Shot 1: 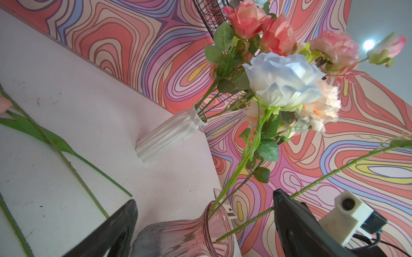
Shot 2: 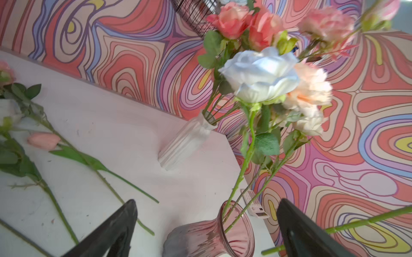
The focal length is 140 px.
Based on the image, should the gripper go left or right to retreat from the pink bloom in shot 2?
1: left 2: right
2
